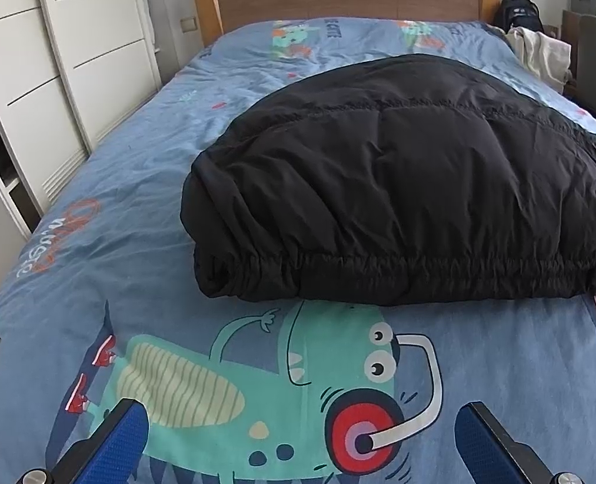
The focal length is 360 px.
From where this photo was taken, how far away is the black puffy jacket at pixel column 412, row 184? 28.7 cm
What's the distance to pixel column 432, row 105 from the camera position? 34.3 cm
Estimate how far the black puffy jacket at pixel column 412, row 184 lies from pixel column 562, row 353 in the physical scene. 22.4 cm
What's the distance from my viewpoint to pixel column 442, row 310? 32.4 cm
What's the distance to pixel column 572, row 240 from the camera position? 25.9 cm
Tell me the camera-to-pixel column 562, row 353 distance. 27.2 cm
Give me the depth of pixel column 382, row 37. 136.4 cm
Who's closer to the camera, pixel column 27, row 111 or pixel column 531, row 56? pixel column 27, row 111
